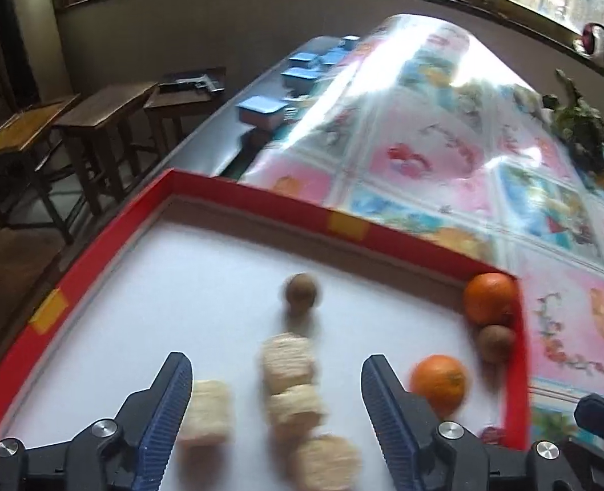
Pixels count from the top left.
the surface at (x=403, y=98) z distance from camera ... 0.352 m.
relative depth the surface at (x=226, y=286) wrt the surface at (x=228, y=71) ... -1.135 m.
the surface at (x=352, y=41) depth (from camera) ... 0.518 m.
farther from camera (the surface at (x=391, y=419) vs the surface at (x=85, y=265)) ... The surface at (x=85, y=265).
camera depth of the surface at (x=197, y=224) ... 0.240 m.
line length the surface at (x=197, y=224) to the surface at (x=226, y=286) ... 0.059 m.
